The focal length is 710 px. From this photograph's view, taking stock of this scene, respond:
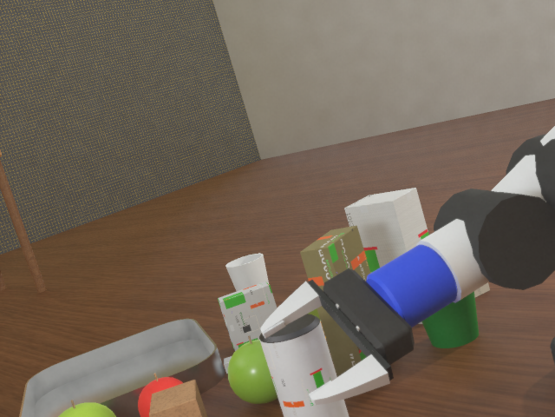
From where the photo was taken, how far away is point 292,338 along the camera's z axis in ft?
2.339

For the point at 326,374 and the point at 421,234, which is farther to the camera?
the point at 421,234

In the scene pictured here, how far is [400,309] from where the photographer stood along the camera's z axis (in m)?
0.632

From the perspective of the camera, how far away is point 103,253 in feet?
8.709

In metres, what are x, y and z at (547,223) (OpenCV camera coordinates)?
(0.246, 0.014, 0.649)

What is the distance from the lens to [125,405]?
940mm

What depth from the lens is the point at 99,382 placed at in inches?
44.92

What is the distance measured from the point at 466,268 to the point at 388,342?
0.105 meters

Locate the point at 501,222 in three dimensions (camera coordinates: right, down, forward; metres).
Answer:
(0.201, 0.013, 0.640)

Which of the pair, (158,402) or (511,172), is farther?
(158,402)

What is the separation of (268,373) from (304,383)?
13.1cm

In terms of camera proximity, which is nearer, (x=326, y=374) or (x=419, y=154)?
(x=326, y=374)

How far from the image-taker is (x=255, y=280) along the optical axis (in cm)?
120.9

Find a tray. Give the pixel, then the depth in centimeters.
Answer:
(126,371), 115.7 centimeters

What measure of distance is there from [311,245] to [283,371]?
0.179 meters

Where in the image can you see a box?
[247,312]

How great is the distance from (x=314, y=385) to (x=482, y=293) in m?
0.401

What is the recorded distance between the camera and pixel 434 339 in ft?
2.898

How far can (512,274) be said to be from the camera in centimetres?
64.6
